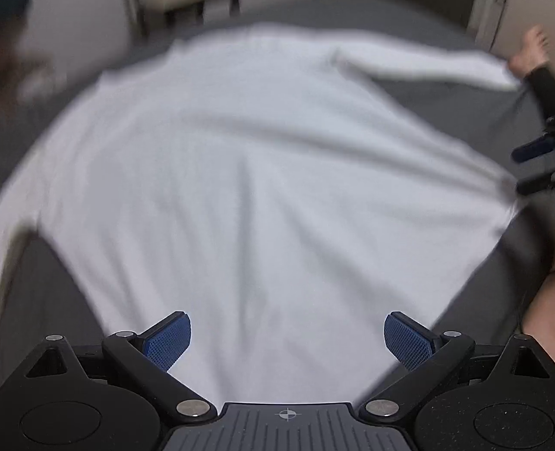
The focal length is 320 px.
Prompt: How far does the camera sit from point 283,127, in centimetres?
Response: 38.0 centimetres

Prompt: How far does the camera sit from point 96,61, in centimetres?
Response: 135.8 centimetres

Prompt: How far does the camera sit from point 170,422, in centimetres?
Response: 5.8 centimetres

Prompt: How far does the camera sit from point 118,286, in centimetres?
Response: 27.2 centimetres

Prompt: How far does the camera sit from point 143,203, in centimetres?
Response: 31.9 centimetres

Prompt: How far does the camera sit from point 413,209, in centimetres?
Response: 31.4 centimetres

